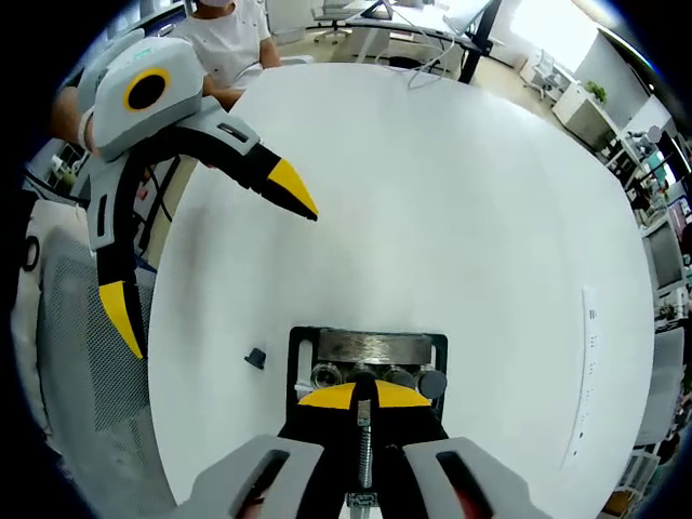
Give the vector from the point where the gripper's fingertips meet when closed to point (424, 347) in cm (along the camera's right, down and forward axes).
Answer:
(4.4, -1.1, 2.3)

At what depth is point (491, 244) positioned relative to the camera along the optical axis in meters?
0.22

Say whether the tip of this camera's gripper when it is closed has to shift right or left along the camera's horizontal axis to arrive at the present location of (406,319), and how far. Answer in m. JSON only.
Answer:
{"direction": "right", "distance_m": 0.040}

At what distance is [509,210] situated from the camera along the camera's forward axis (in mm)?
235

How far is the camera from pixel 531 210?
23.9 centimetres

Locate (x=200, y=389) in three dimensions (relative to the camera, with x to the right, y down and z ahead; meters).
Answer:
(-0.155, 0.116, 0.169)

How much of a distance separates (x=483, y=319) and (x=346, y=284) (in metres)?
0.14

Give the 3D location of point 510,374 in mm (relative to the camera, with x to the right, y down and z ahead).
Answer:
(163, 106, 184)

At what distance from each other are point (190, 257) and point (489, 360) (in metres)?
0.33

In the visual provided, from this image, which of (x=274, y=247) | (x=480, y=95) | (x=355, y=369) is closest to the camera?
(x=355, y=369)

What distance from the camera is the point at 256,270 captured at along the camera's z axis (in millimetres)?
204

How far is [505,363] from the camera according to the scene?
187 mm

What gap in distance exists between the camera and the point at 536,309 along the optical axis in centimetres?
20.3

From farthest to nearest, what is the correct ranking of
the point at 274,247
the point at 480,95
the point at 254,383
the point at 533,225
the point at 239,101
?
the point at 480,95 > the point at 239,101 > the point at 533,225 > the point at 274,247 > the point at 254,383

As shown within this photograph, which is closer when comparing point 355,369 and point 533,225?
point 355,369

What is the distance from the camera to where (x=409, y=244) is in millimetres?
216

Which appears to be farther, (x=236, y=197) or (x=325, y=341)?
(x=236, y=197)

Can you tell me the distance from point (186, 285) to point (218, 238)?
0.207 ft

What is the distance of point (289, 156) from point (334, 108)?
0.377ft

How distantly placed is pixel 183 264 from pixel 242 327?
106 millimetres

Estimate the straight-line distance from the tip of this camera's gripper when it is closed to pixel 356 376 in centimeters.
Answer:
0.5

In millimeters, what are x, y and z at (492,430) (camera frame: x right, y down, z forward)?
(144, 165, 167)

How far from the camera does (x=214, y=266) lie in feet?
0.67

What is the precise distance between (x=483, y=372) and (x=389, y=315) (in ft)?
0.37

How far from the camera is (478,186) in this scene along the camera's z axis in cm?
24.1

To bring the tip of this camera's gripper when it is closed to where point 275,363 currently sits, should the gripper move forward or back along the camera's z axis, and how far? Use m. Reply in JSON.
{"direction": "forward", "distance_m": 0.057}

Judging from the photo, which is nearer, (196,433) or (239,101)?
(196,433)
